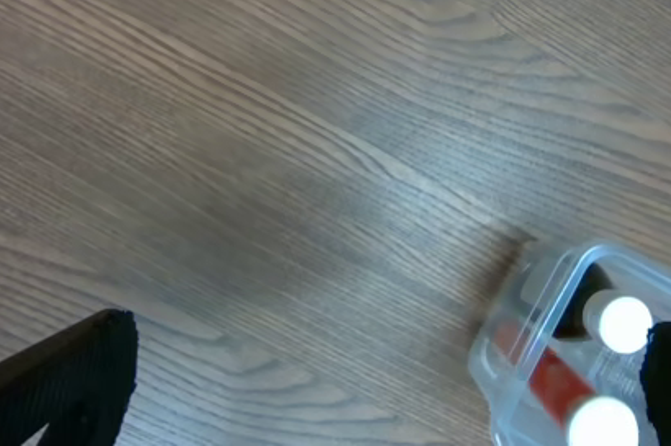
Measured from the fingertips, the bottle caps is 228 millimeters away.
